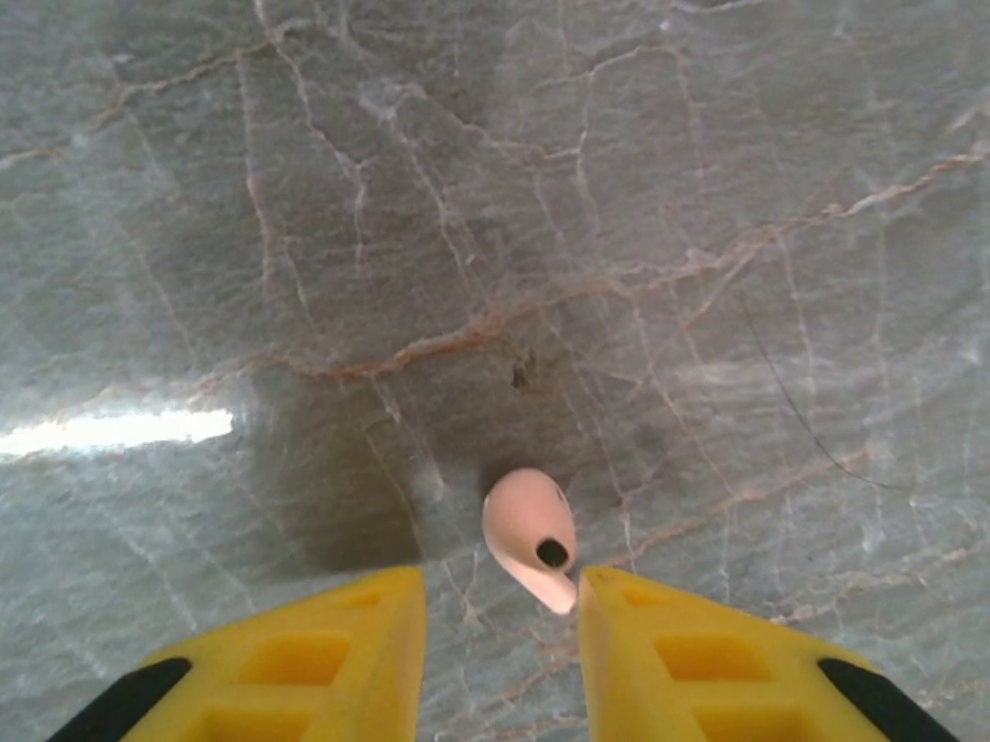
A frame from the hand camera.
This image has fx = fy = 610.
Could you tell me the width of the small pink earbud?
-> 15 mm
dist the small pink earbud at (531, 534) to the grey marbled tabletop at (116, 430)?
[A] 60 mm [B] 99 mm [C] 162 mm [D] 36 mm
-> [A]
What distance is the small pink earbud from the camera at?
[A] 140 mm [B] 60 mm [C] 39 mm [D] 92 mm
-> [D]
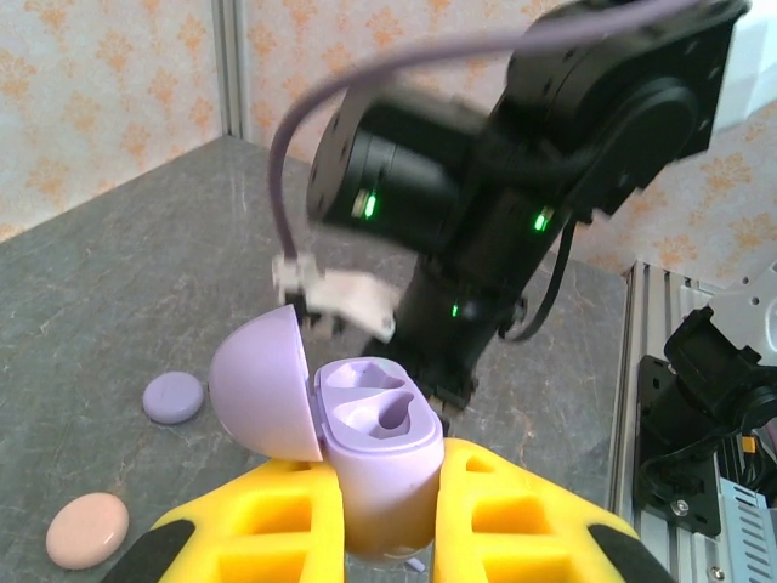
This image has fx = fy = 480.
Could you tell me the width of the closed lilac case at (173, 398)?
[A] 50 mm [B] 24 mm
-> [A]
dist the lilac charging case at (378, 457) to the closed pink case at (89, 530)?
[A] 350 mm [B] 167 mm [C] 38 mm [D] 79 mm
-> [A]
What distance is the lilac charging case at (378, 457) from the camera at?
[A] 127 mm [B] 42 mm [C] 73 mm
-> [C]
